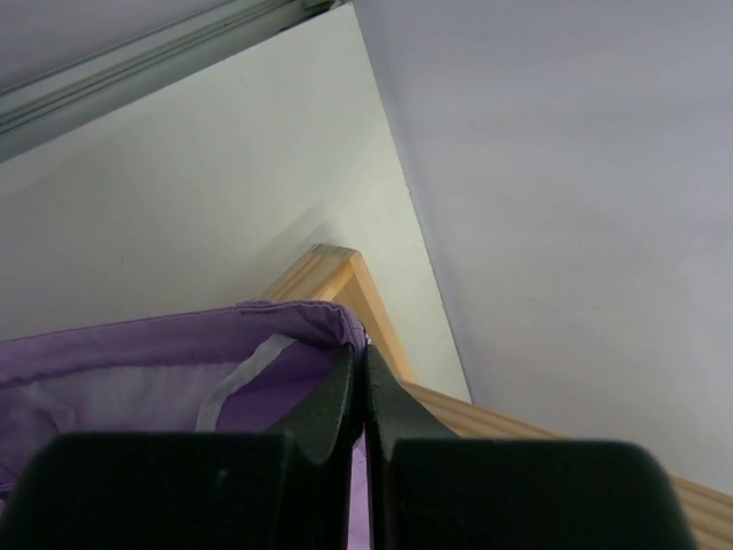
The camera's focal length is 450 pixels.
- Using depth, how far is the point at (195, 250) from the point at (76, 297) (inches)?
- approx. 3.2 in
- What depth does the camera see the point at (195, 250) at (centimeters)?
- approx. 32.0 cm
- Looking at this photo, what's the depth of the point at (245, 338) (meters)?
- approx. 0.183 m
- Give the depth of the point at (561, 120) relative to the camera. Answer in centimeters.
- approx. 38.8 cm
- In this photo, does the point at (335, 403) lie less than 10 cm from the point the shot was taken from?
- yes
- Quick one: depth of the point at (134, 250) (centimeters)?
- approx. 28.9 cm
